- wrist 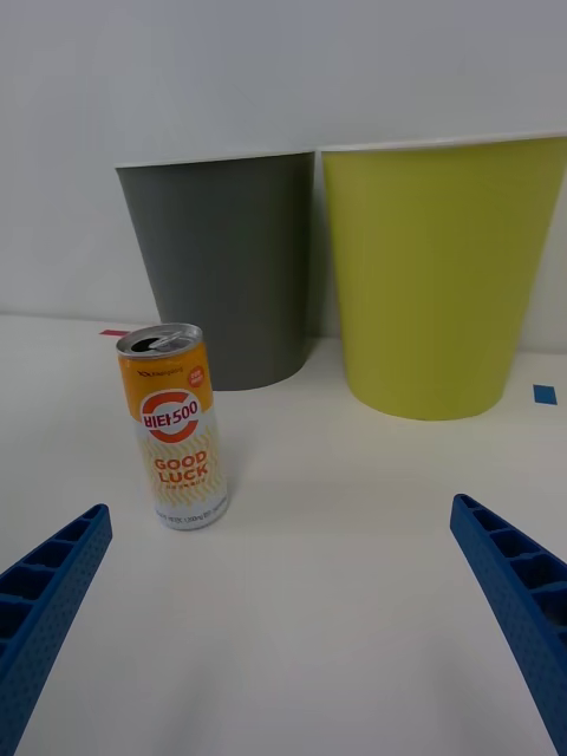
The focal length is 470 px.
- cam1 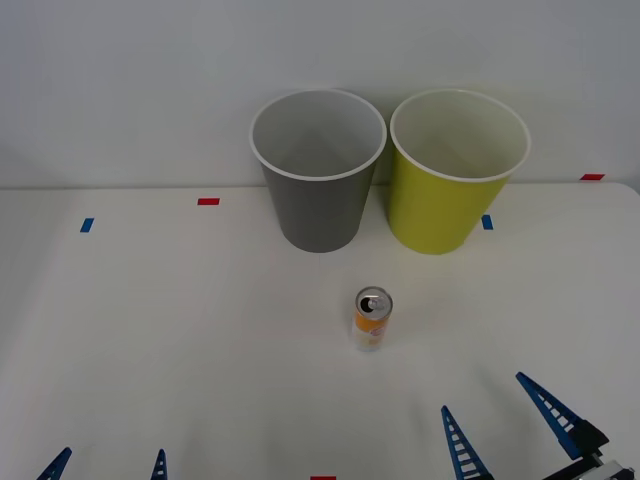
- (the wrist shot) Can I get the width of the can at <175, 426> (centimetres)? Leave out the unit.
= 4.8
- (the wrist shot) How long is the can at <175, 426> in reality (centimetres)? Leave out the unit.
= 14.0
